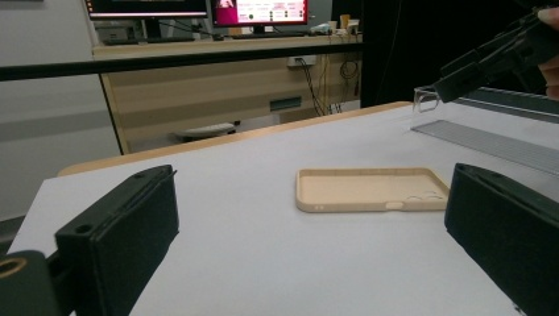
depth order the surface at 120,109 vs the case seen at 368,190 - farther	The surface at 120,109.
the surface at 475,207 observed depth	8 cm.
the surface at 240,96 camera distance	157 cm.
